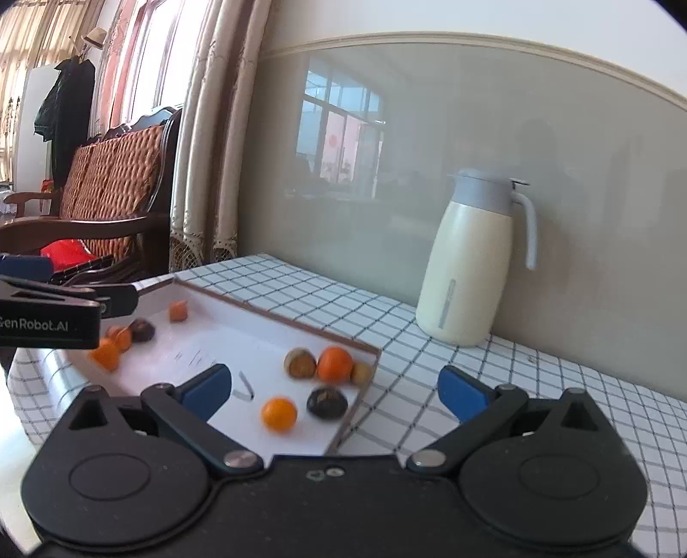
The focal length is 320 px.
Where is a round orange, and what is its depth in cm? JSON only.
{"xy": [280, 413], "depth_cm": 27.3}
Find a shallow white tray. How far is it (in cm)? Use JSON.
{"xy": [247, 338], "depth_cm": 42.2}
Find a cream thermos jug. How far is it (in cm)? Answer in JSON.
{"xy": [466, 272], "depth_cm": 45.5}
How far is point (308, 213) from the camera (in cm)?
73.9
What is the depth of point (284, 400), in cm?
28.4
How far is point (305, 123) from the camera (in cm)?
68.9
